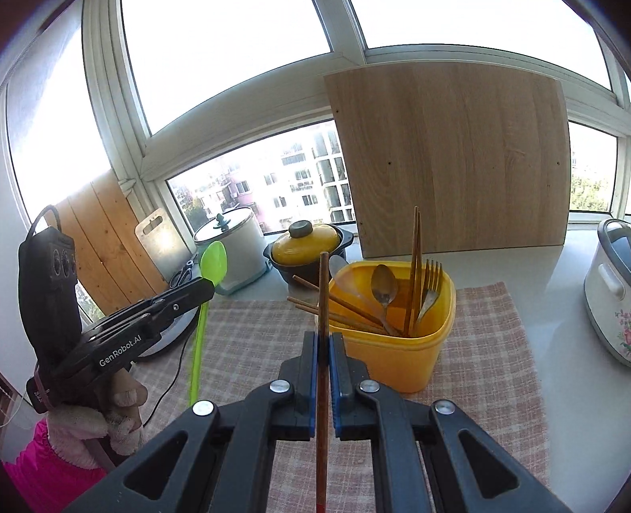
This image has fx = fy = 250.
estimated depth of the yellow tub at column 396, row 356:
21.4 centimetres.
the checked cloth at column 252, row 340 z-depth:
43.6 centimetres.
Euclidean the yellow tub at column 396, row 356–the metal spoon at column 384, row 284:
10.5 centimetres.
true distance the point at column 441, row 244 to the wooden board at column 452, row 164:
17.9 centimetres.
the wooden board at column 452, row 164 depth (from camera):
40.8 centimetres.
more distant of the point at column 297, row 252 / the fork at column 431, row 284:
The point at column 297, row 252.
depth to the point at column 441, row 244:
49.4 centimetres.
